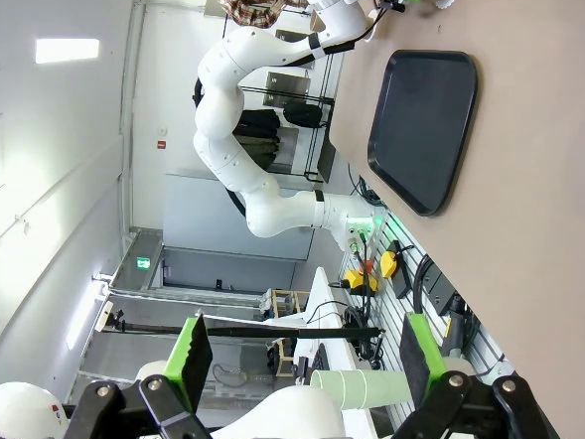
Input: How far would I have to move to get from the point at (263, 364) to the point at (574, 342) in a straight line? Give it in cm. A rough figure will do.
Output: roughly 371 centimetres
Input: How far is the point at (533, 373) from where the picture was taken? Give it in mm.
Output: roughly 286 millimetres
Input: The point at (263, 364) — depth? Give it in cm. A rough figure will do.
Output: roughly 362 centimetres
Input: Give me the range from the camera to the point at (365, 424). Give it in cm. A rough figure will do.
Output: roughly 82 centimetres
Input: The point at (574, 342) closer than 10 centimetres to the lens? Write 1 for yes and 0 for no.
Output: 0
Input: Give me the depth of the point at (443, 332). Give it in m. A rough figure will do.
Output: roughly 0.68 metres
